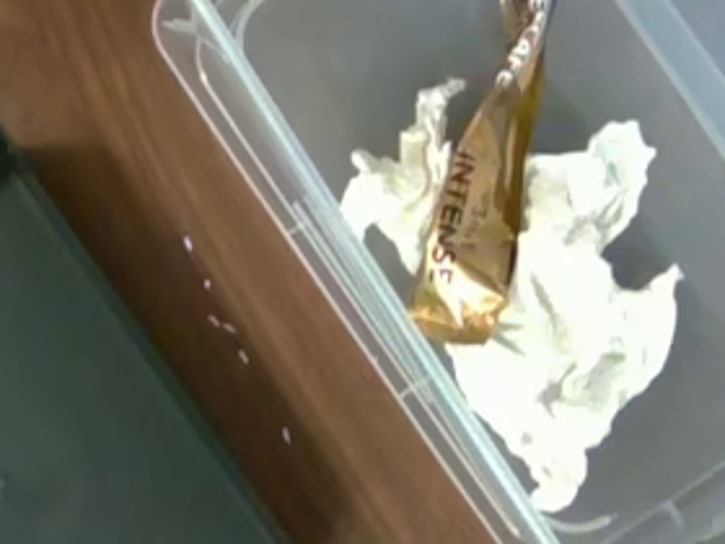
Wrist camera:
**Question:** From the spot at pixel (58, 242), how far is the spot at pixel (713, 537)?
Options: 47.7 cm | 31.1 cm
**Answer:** 31.1 cm

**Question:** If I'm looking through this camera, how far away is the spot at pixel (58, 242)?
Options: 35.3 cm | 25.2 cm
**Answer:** 35.3 cm

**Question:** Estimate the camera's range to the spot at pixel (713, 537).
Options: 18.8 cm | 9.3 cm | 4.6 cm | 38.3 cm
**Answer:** 38.3 cm

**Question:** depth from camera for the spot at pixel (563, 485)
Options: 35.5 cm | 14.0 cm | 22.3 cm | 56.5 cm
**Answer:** 35.5 cm

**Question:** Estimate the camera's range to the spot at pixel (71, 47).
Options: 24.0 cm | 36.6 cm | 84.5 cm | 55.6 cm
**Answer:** 36.6 cm

